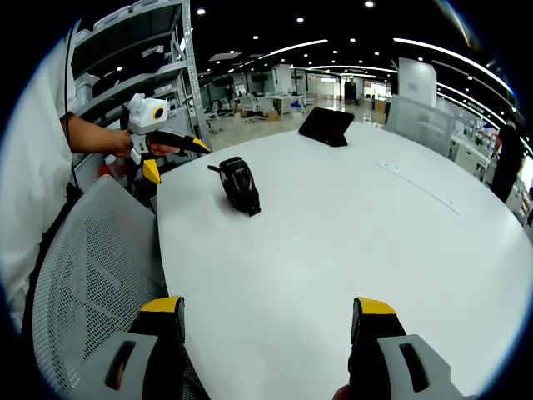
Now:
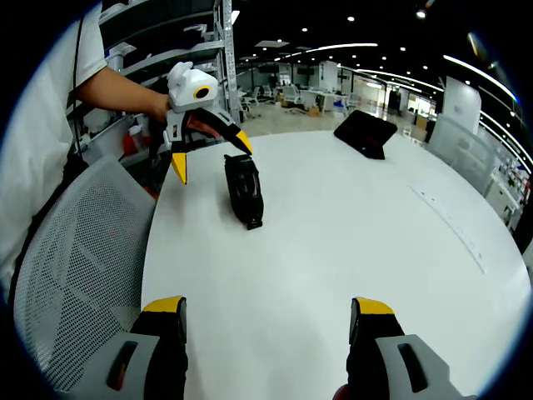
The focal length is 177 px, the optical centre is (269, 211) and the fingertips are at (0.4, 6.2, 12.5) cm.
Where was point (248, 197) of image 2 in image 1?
[245, 190]
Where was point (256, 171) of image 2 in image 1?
[248, 167]
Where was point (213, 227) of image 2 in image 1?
[218, 221]
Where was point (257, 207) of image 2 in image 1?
[254, 197]
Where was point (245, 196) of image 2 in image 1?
[243, 189]
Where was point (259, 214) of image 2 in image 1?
[257, 202]
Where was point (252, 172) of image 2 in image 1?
[246, 168]
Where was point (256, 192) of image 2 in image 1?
[251, 185]
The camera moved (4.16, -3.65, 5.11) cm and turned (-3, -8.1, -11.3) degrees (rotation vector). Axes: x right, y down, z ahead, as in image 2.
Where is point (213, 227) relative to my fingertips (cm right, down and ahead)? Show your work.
Match in image 1: (218, 221)
Lens distortion: small
With the camera's turn undone = (218, 221) rotated by (3, 8.1, 11.3) degrees = (244, 204)
Shift in x = 244 - 213 = 31 px
Pixels from centre = 244 - 269 = -25 px
Depth = (focal length × move right - pixels from centre × move ahead) / shift = (177 × 4.16 - (-25) × 5.11) / 31 = (736.32 - (-127.75)) / 31 = 864.07 / 31 = 27.9 cm
Right of the camera ≈ -9.1 cm
Down from the camera ≈ 2.6 cm
Offset = (right, down, depth) - fingertips = (-9.1, 2.6, 27.9) - (0.4, 6.2, 12.5) = (-9.5, -3.6, 15.4) cm
Would the fingertips close on that exact spot? no
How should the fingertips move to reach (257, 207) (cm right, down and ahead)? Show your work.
Match in image 1: (254, 197)
Lens distortion: small
With the camera's turn undone = (254, 197) rotated by (3, 8.1, 11.3) degrees = (283, 187)
Shift in x = 283 - 257 = 26 px
Pixels from centre = 283 - 269 = 14 px
Depth = (focal length × move right - pixels from centre × move ahead) / shift = (177 × 4.16 - 14 × 5.11) / 26 = (736.32 - 71.54) / 26 = 664.78 / 26 = 25.6 cm
Right of the camera = (x - centre x) × depth / focal length = (257 - 269) × 25.6 / 177 = -1.7 cm
Down from the camera = (y - centre y) × depth / focal length = (207 - 211) × 25.6 / 177 = -0.6 cm
Offset = (right, down, depth) - fingertips = (-1.7, -0.6, 25.6) - (0.4, 6.2, 12.5) = (-2.1, -6.8, 13.1) cm
Would the fingertips close on that exact spot? no
